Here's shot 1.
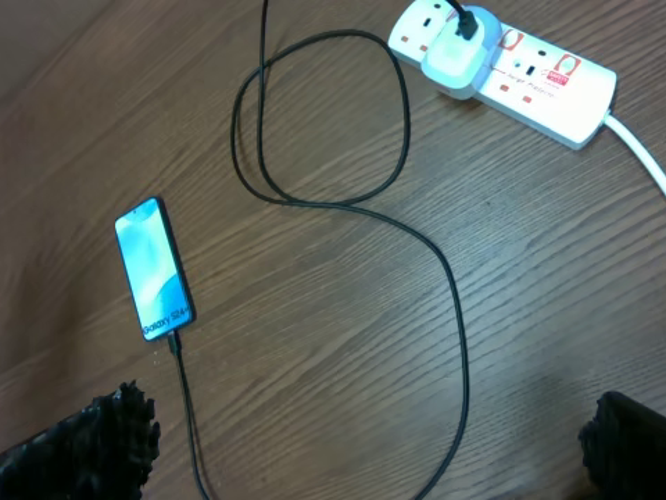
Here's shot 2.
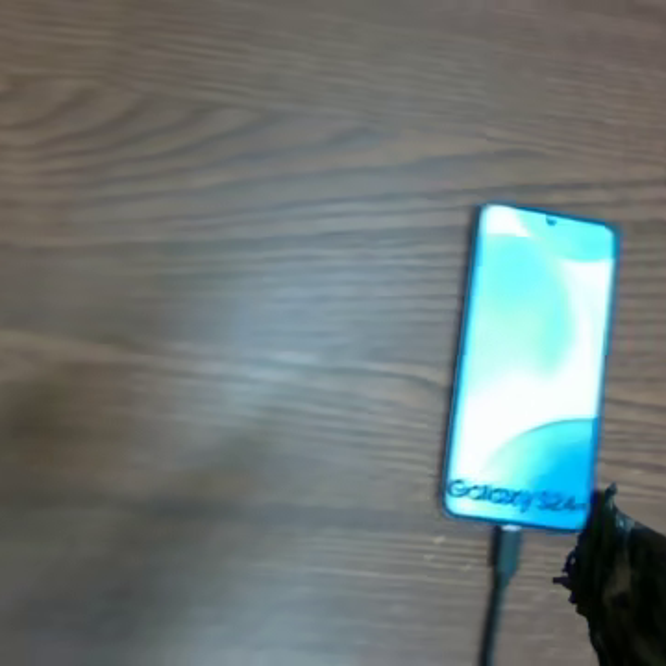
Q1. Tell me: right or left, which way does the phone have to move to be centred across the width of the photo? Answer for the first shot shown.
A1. right

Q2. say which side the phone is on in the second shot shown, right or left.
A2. right

